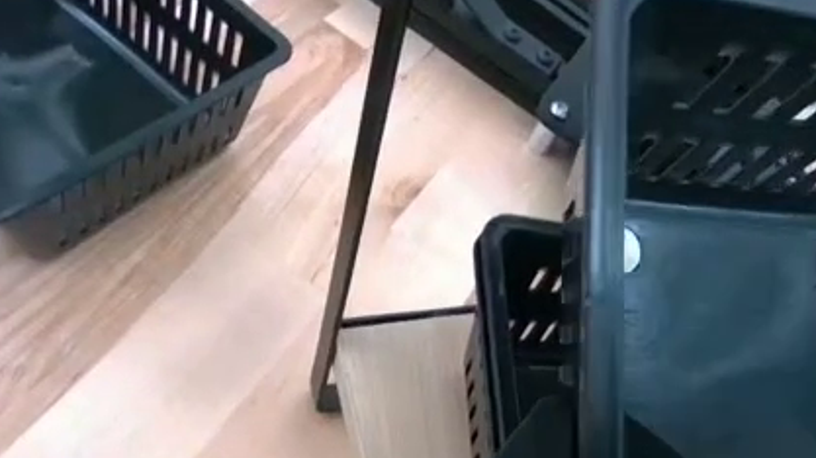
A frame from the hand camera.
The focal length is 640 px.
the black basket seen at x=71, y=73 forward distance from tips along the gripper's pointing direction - 7 inches
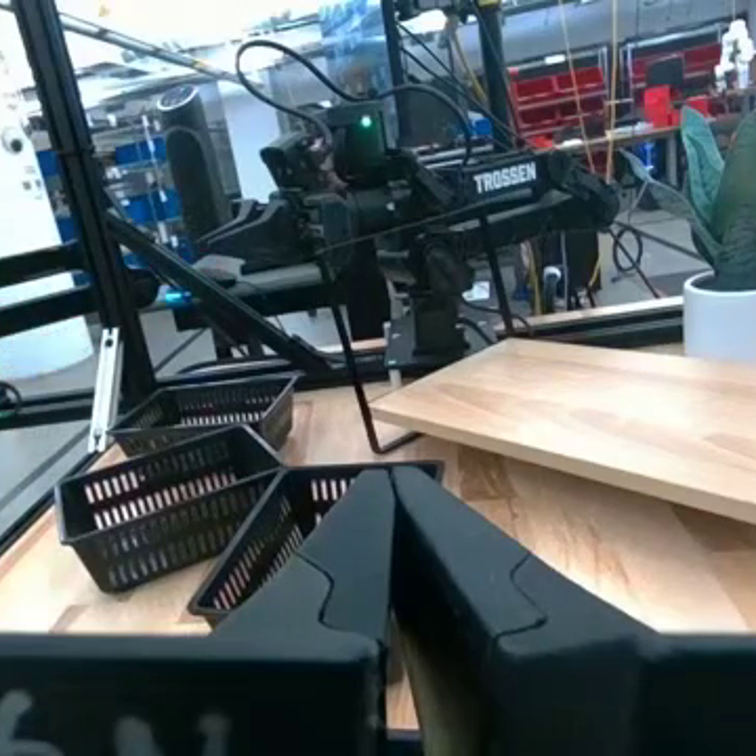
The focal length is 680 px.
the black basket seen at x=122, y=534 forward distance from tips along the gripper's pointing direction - 12 inches
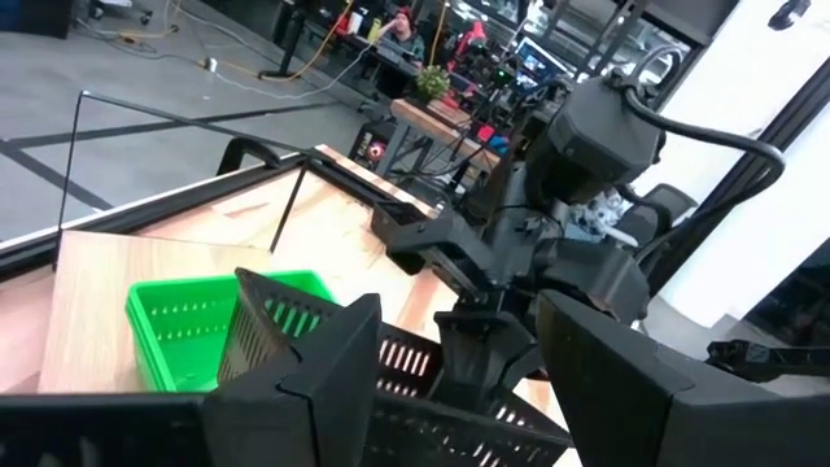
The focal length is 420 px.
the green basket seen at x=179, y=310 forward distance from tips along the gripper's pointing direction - 7 inches
